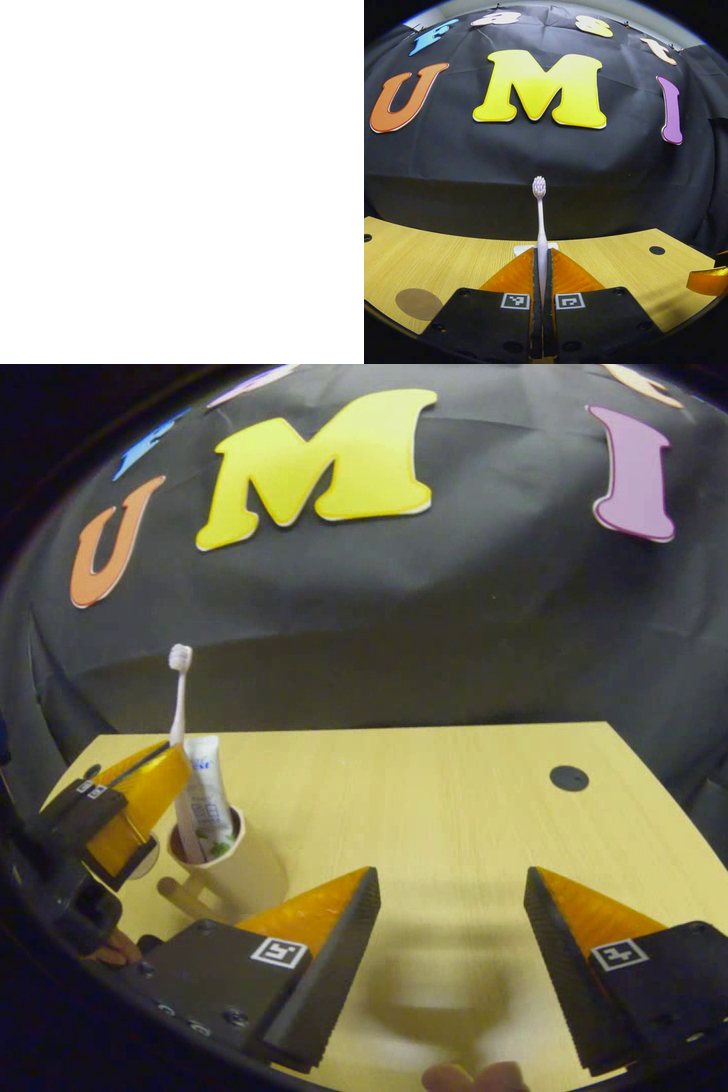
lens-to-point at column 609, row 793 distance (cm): 31
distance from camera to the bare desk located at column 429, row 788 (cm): 38
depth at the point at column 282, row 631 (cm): 45
